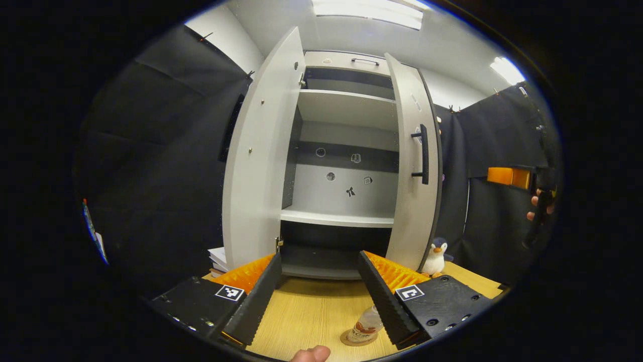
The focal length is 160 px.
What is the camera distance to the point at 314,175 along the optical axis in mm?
703

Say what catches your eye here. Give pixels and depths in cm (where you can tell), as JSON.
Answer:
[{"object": "black handle", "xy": [424, 154]}, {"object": "round coaster", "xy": [351, 341]}, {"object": "penguin plush", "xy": [434, 257]}, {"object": "white cabinet", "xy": [341, 166], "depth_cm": 70.4}, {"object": "table", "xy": [312, 307]}, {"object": "small clear bottle", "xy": [367, 324]}]

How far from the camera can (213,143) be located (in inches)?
30.94

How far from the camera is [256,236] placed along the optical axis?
0.804ft

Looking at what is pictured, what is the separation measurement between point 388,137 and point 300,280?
2.698 feet

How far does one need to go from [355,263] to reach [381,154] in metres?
0.540

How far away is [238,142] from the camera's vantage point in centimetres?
16.4

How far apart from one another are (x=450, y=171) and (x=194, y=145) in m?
1.695

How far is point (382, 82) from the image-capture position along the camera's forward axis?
499mm

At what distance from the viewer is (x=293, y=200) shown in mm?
705

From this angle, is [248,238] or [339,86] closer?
[248,238]

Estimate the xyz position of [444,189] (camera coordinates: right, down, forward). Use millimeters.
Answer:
(900, 48, 976)

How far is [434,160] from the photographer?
403mm

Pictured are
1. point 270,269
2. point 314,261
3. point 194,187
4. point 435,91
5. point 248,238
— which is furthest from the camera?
point 435,91

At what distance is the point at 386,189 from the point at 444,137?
82.3cm

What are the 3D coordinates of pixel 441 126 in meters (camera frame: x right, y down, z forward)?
(0.919, -0.513, 0.959)

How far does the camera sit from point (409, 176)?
349 mm
